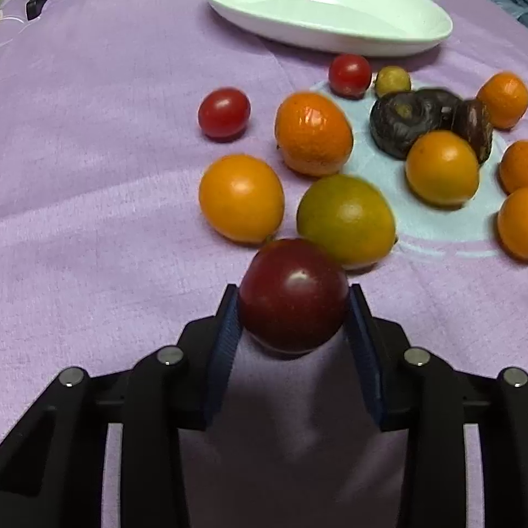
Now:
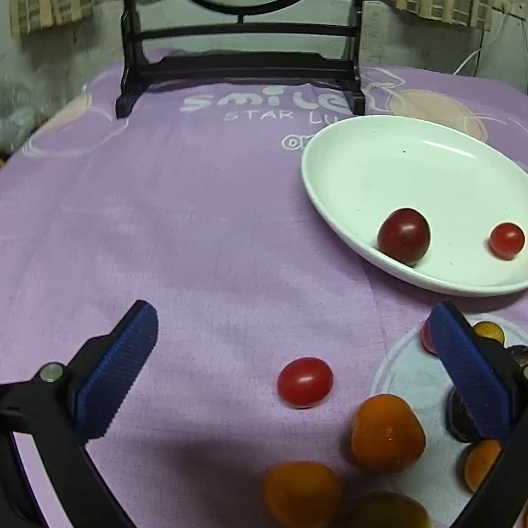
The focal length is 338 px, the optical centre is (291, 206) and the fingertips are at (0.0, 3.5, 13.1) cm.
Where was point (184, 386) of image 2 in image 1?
[113, 148]
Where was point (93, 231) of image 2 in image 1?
[20, 83]
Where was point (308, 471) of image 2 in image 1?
[244, 161]
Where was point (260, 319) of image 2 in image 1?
[177, 89]
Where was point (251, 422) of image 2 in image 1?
[178, 159]
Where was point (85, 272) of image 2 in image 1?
[15, 107]
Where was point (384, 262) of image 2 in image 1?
[283, 25]
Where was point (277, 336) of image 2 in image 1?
[194, 97]
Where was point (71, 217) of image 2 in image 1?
out of view
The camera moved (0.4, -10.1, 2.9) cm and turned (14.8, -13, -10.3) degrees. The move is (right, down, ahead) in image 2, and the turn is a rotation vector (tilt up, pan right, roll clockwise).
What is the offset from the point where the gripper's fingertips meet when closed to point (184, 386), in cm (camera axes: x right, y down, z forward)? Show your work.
Match in image 1: (113, 148)
Lens distortion: too large to triangulate
Depth: about 16.5 cm
Right of the camera: about -6.1 cm
Down from the camera: about 10.2 cm
Offset = (right, down, depth) - fingertips = (-6.1, 10.2, 16.5) - (0.0, 3.5, 13.1) = (-6.1, 6.7, 3.4) cm
Is that point where the fingertips would close? no
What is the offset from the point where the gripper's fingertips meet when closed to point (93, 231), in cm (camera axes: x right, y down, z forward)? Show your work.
Match in image 1: (20, 83)
Lens distortion: too large to triangulate
Depth: about 24.6 cm
Right of the camera: about -16.5 cm
Down from the camera: about 2.1 cm
Offset = (right, down, depth) - fingertips = (-16.5, 2.1, 24.6) - (0.0, 3.5, 13.1) = (-16.5, -1.4, 11.5) cm
Is that point where the fingertips would close? no
